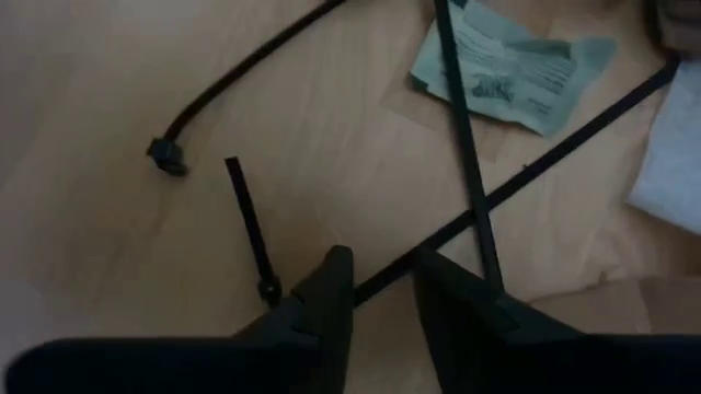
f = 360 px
Lateral offset, tool tip to the long thin dark stick at (526,174)? Roughly is fine. Write numbers in words. -> Right: two inches
In which lateral direction, left or right, does the pale green printed scrap at (509,71) sit relative to the gripper? -> Right
Per the end effector's camera, does it need to go up or down to point at the long thin dark stick at (526,174)? -> Up
Should the arm shift up or down, in the image from its camera, to be aimed at the pale green printed scrap at (509,71)? -> Up
Tell me the along-axis distance from the gripper's tips to the pale green printed scrap at (509,71). Roughly is fine. Write numbers in words. -> One inch
So how far away from us is the long thin dark stick at (526,174) in this picture? Roughly is fine. Write numbers in words. -> Four inches
